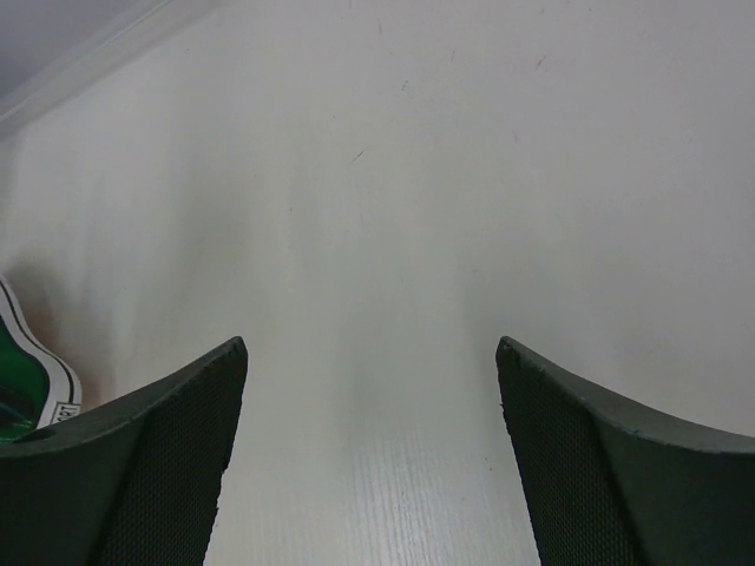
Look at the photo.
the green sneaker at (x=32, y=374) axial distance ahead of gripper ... 2.7 in
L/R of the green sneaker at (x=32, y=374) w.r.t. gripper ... Left
